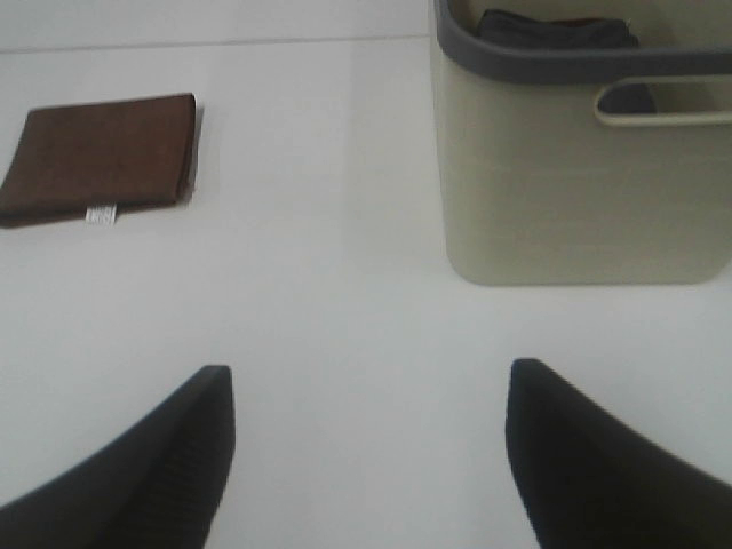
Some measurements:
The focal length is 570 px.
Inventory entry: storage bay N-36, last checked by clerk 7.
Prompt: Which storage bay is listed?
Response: N-36

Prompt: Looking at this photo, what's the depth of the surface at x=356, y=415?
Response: Around 39.7 cm.

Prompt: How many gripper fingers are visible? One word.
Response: Two

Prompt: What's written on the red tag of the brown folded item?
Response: The tag is white, not red.

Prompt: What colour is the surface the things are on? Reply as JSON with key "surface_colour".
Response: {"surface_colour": "white"}

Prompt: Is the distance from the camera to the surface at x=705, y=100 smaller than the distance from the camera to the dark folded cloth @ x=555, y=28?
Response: yes

